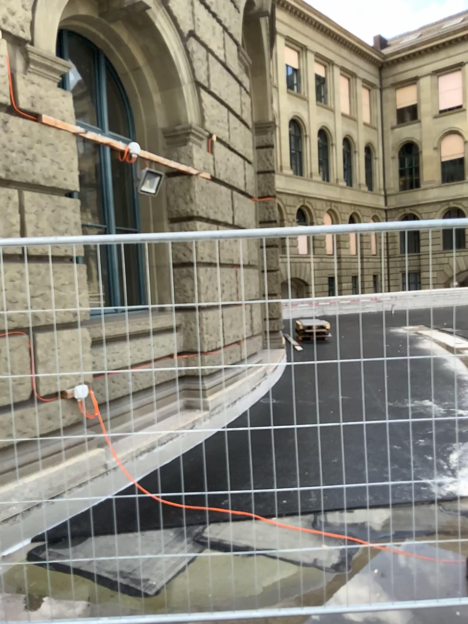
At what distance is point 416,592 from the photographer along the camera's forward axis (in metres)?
2.81

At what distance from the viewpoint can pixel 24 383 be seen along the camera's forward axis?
3.52 meters

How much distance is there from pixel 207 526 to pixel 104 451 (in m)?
1.04

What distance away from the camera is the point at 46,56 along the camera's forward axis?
3793 millimetres

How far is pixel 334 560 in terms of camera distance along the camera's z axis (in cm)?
309

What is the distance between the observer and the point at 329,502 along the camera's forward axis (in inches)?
149

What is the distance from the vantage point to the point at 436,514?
3484mm

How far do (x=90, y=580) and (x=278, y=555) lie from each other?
3.71 feet

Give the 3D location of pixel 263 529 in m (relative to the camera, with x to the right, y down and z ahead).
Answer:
(0.19, 1.49, 3.50)

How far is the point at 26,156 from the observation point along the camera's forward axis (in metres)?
3.61

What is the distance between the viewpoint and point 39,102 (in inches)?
147

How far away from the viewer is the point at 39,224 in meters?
3.73

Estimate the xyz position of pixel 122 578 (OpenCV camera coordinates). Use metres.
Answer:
(-0.66, 1.57, 3.01)

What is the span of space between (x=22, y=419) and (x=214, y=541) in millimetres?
1548

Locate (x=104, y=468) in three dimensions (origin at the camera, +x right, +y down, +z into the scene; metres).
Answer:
(-1.02, 1.24, 4.04)
